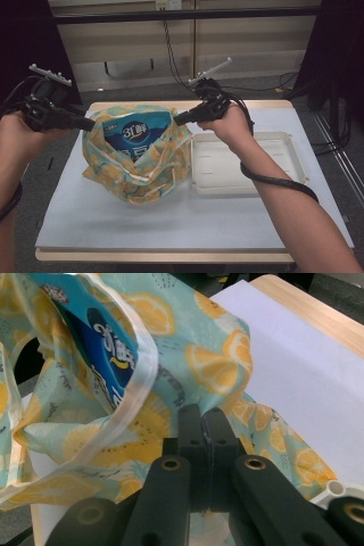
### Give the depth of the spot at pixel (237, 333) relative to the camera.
about 5.7 inches

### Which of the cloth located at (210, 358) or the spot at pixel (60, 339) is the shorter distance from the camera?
the cloth located at (210, 358)

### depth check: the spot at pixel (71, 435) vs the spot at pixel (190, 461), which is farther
the spot at pixel (71, 435)

